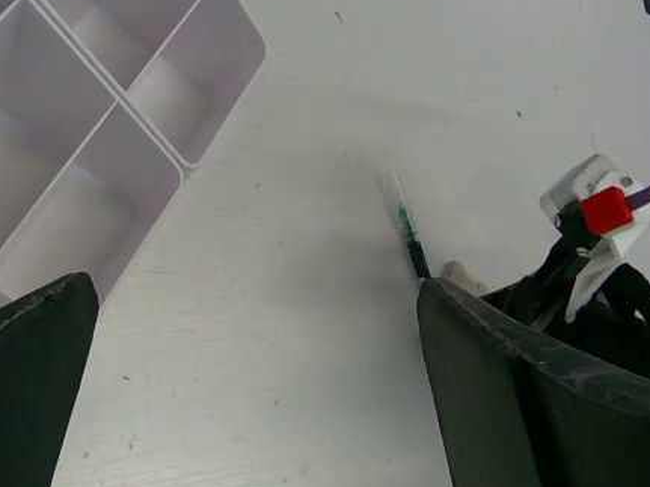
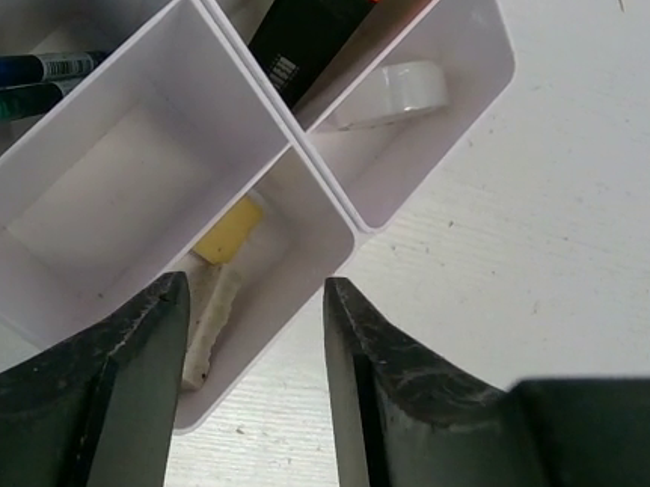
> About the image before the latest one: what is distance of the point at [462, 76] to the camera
52.5 centimetres.
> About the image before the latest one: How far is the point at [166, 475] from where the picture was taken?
32.1 centimetres.
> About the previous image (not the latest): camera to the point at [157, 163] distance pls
27.9 centimetres.
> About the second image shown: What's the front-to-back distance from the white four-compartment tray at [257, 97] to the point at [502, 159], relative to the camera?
14.9 centimetres.
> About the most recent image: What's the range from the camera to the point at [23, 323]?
15.5 centimetres.
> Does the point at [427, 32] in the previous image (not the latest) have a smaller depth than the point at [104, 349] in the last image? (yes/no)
No.
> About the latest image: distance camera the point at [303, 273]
23.4 centimetres.
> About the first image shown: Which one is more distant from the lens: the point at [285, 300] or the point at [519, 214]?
The point at [519, 214].
